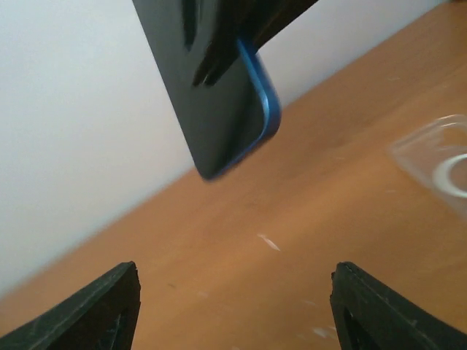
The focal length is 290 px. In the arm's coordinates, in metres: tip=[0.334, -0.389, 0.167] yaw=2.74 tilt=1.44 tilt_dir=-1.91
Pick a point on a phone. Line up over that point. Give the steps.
Phone: at (229, 116)
Spot straight below the gripper: below the picture
Offset right in the picture ≈ 0.015 m
Offset up in the picture ≈ 0.060 m
Picture right, in the arm's axes = (cos(yaw), sin(yaw)) = (cos(2.74), sin(2.74)) = (-0.920, 0.391)
Picture up, in the arm's axes = (-sin(yaw), cos(yaw)) = (-0.391, -0.920)
Move = offset right × picture right + offset up × picture up = 0.015 × (-0.920, 0.391) + 0.060 × (-0.391, -0.920) = (-0.037, -0.049) m
Goal = tip + move = (0.334, -0.389) + (-0.037, -0.049) = (0.297, -0.438) m
Distance to move = √((-0.037)² + (-0.049)²) = 0.061 m
Lined up before moving (within 0.02 m)? 0.061 ≥ 0.02, so no
